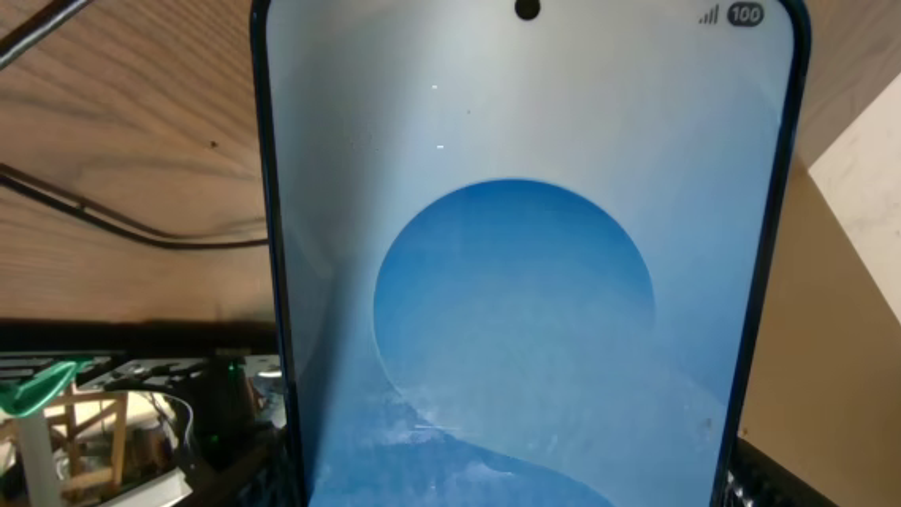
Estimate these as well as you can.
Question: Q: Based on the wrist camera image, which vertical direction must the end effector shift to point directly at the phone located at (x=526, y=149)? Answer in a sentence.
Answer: Seen from the hand camera, aiming at the phone located at (x=526, y=149) calls for a shift up.

